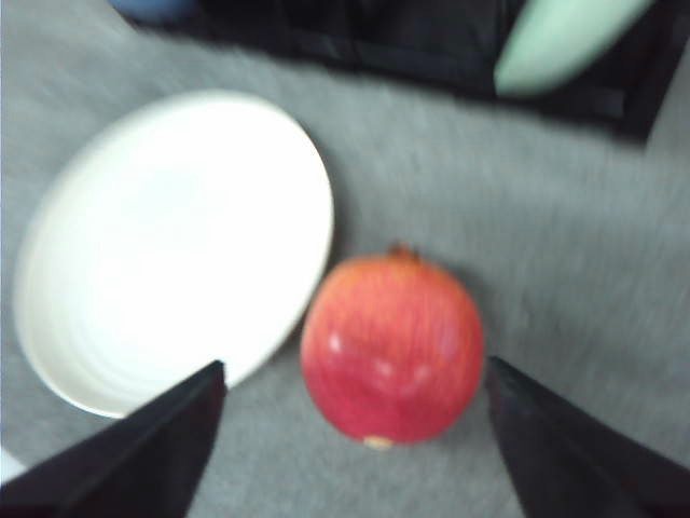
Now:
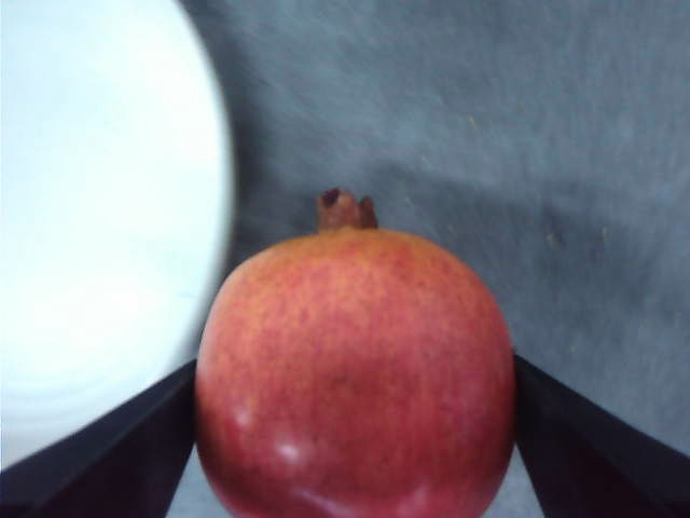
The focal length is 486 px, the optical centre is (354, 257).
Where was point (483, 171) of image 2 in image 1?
[485, 274]
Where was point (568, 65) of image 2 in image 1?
[543, 218]
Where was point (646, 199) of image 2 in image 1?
[590, 303]
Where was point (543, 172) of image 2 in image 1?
[524, 279]
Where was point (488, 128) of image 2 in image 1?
[491, 249]
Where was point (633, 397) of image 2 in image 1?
hidden
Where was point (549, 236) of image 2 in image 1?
[525, 320]
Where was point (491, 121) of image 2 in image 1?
[492, 245]
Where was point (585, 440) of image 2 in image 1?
on the gripper
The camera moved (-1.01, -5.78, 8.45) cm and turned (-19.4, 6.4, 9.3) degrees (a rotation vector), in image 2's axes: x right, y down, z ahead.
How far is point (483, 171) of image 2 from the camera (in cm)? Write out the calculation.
Match in image 1: (485, 274)
Lens distortion: small
With the camera's turn undone = (485, 274) rotated by (19.4, -6.4, -9.3) degrees = (421, 89)
Parallax in y = 89 - 171 = -82 px
Pixels from centre = 89 - 257 = -168 px
Depth = (focal length · move down - pixels from centre · move ahead) / parallax = (486 · (-5.78) - (-168) · 8.45) / (-82) = (-2809.08 - (-1419.6)) / (-82) = -1389.48 / (-82) = 16.9 cm
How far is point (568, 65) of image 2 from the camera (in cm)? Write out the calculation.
Match in image 1: (543, 218)
Lens distortion: small
With the camera's turn undone = (543, 218) rotated by (19.4, -6.4, -9.3) degrees = (475, 17)
Parallax in x = 475 - 568 = -93 px
Pixels from centre = 475 - 354 = 121 px
Depth = (focal length · move right - pixels from centre · move ahead) / parallax = (486 · (-1.01) - 121 · 8.45) / (-93) = (-490.86 - 1022.45) / (-93) = -1513.31 / (-93) = 16.3 cm
